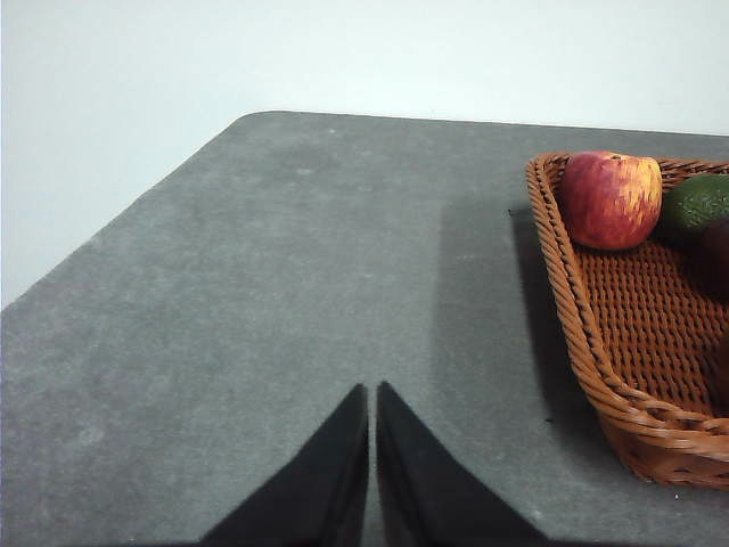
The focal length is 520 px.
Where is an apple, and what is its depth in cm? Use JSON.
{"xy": [608, 194], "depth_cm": 35.6}
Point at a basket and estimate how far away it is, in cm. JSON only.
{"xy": [644, 331], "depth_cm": 31.4}
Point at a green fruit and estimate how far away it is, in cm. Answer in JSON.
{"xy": [697, 202], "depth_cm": 36.7}
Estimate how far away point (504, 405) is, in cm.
27.4
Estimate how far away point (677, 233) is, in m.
0.380
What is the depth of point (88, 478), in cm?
23.3
